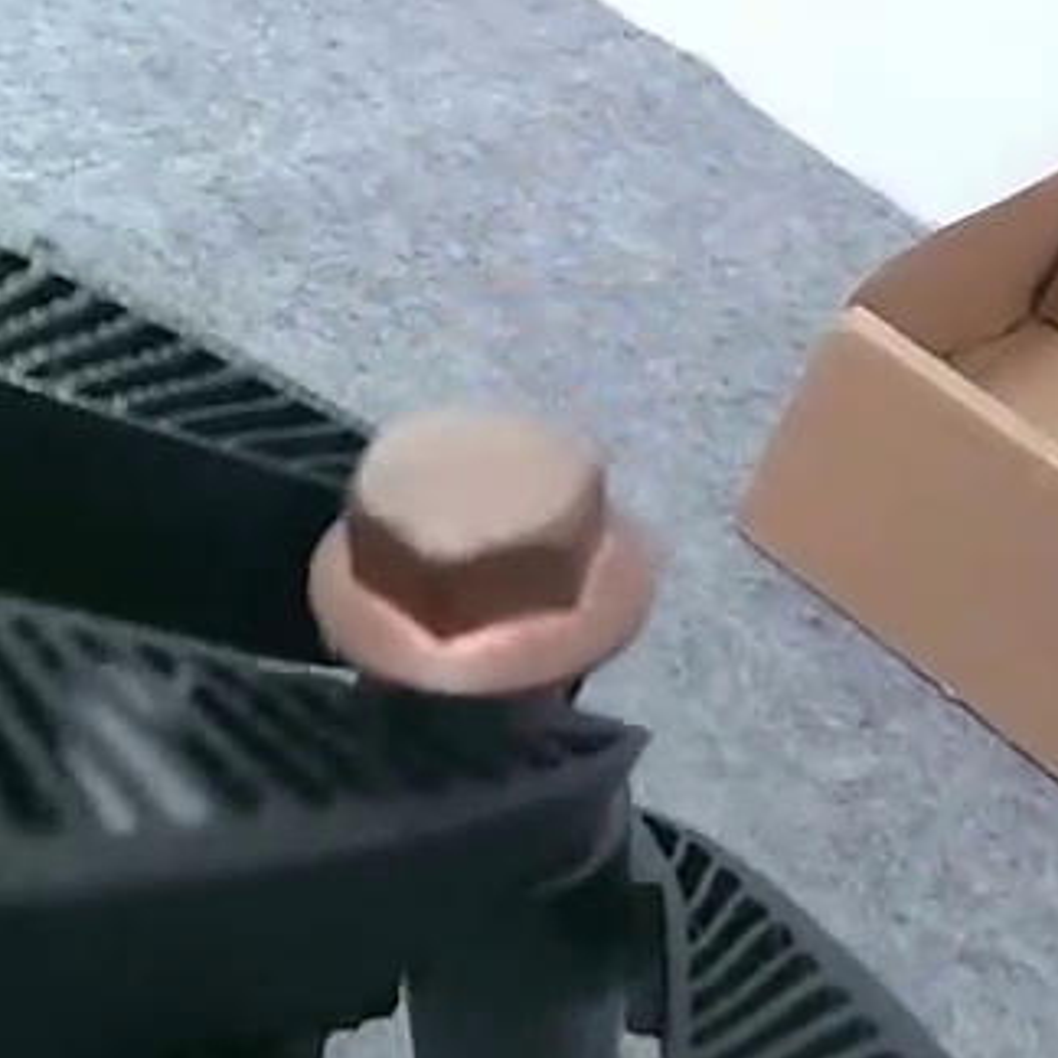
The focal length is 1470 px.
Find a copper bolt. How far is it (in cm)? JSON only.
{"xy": [481, 569], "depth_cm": 8.2}
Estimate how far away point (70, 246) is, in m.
0.360
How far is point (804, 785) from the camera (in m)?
0.313
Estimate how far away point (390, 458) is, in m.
0.085
